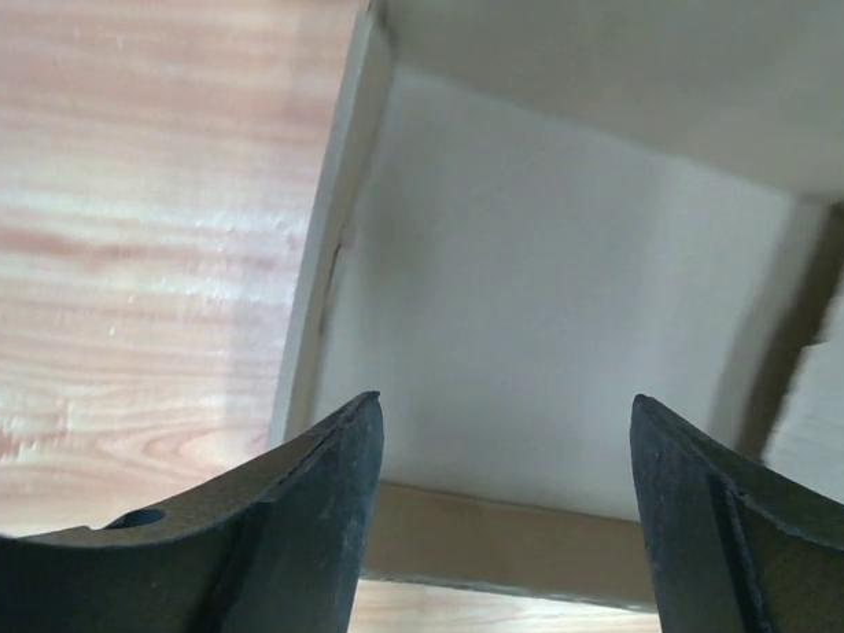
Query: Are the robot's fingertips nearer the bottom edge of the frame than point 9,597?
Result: No.
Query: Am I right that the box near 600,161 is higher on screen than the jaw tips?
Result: Yes.
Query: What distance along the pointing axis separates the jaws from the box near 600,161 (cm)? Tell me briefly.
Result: 14.0 cm more.
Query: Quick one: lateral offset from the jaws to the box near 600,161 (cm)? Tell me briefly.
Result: Probably 3.9 cm right.
